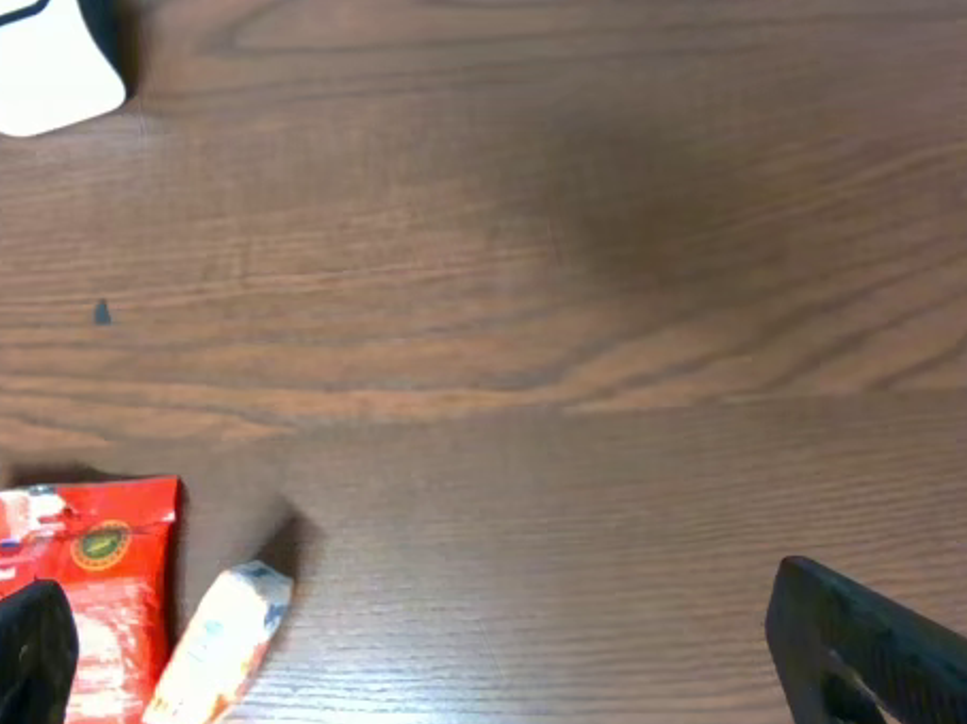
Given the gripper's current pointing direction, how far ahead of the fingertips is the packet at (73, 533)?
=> 8.3 inches.
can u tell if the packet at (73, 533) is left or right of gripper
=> Left.
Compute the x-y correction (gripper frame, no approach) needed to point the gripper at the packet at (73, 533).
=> Left: 6.6 inches, down: 5.7 inches.
